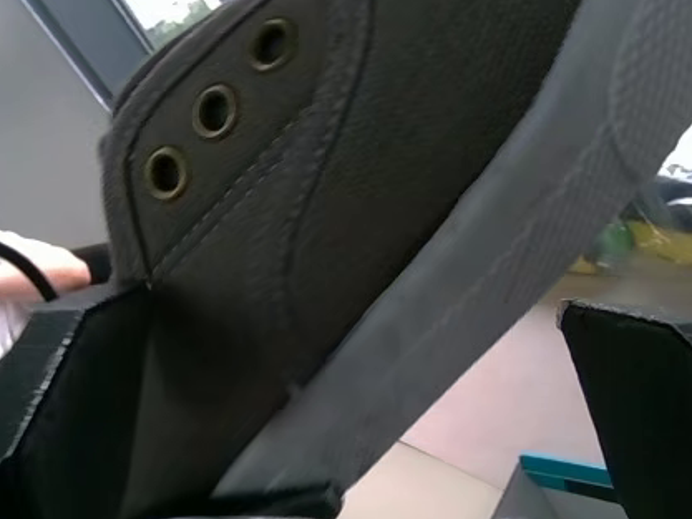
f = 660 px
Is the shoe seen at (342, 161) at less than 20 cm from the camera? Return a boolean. True
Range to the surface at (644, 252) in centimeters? 46.4
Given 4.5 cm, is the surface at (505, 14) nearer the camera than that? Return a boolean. False
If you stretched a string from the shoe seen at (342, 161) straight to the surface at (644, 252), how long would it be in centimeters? 42.8
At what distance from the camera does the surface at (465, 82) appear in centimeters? 9.0
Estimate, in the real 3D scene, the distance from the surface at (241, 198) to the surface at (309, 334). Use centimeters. 2.2
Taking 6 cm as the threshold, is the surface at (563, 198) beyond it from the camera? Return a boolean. True
